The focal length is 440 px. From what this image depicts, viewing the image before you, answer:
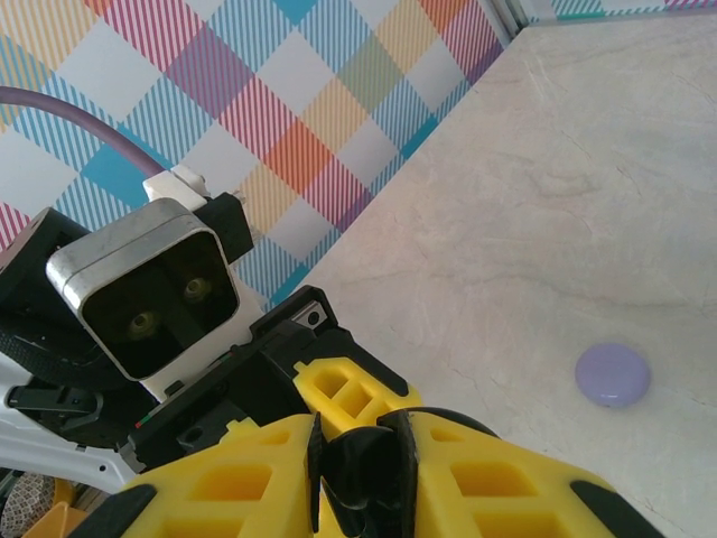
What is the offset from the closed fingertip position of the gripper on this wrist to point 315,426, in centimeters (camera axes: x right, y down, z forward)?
(-0.9, -0.6, -1.0)

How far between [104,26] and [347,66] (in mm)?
331

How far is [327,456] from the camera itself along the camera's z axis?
0.089 meters

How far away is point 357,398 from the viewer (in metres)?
0.142

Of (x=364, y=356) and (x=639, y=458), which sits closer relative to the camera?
(x=364, y=356)

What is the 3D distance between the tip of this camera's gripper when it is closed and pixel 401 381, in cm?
5.4

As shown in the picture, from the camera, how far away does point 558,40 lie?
63.0 cm

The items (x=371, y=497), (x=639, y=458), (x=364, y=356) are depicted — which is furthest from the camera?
(x=639, y=458)

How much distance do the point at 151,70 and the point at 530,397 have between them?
0.593 metres

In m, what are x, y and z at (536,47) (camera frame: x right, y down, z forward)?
(0.276, -0.337, 0.659)

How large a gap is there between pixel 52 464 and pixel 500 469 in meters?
0.443

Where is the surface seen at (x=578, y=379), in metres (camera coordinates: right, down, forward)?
(0.177, 0.085, 0.343)

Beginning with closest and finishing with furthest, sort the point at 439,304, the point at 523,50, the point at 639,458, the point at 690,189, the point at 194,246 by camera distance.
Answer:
the point at 194,246, the point at 639,458, the point at 690,189, the point at 439,304, the point at 523,50

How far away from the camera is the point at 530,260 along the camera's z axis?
17.99 inches

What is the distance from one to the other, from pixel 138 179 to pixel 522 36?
631mm

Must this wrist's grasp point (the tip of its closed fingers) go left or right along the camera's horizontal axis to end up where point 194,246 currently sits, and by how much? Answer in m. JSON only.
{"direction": "left", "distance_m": 0.046}

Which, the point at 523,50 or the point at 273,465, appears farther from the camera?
the point at 523,50

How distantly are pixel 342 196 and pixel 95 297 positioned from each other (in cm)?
67.1

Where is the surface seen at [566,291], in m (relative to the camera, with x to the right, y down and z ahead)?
(0.200, 0.020, 0.411)

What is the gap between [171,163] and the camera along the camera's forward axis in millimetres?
629

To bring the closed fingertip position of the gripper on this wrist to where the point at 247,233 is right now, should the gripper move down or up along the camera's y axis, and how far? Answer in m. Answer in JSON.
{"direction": "up", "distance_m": 0.048}

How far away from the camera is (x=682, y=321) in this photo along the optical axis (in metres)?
0.335

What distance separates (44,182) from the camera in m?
0.572

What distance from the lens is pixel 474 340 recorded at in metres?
0.448

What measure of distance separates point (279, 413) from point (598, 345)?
0.938 ft

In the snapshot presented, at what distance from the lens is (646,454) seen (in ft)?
1.001
